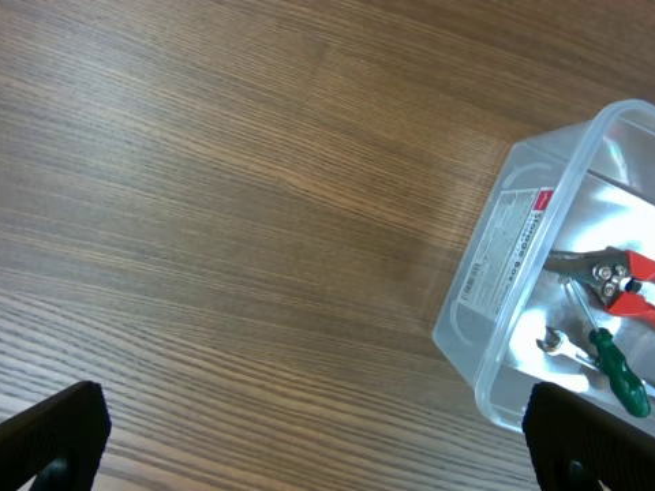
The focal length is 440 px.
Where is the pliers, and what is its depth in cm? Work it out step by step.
Location: (612, 270)
Opposite edges: (623, 315), (649, 259)
Span in the image = sqrt((649 - 623)^2 + (315 - 259)^2) = 62 px
Actual span: about 4.6 cm
Distance from the camera = focal length * actual span / span in the image = 440 * 4.6 / 62 = 32.6 cm
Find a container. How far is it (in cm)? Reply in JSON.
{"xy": [627, 182], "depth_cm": 33.6}
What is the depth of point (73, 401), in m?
0.083
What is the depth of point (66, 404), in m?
0.081
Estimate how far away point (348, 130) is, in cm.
30.3
